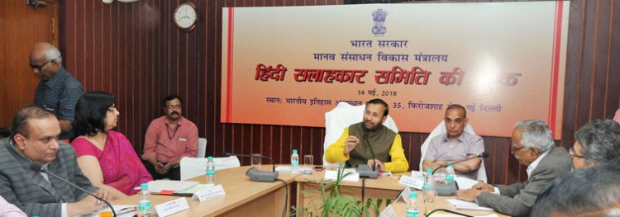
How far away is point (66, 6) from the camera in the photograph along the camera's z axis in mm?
4391

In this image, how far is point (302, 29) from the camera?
5418 millimetres

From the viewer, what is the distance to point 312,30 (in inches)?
212

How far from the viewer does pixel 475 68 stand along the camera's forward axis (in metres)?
4.95

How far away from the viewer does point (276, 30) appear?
5504 mm

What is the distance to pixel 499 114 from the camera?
4922 millimetres

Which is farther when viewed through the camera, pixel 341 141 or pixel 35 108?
pixel 341 141

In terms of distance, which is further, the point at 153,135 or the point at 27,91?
the point at 153,135

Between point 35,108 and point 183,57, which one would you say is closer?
point 35,108

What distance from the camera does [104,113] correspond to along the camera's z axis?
3195mm

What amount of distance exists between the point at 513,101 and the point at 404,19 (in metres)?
1.27

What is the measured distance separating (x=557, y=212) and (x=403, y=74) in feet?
15.0

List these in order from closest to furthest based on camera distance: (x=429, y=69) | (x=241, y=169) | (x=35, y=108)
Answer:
(x=35, y=108) → (x=241, y=169) → (x=429, y=69)

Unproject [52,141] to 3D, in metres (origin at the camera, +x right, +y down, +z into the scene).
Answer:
(-1.18, 0.15, 2.45)

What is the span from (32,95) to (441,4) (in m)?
3.62

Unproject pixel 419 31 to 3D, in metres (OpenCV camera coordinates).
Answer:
(1.04, -0.73, 5.06)

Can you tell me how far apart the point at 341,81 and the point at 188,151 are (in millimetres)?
1681

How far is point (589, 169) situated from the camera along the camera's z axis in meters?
0.68

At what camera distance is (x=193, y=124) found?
5473mm

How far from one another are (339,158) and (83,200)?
85.7 inches

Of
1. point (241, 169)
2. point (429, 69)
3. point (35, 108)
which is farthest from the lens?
point (429, 69)

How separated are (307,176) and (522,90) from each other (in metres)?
2.36

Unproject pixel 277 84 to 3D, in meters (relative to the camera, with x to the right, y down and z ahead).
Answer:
(-0.34, -0.25, 5.54)
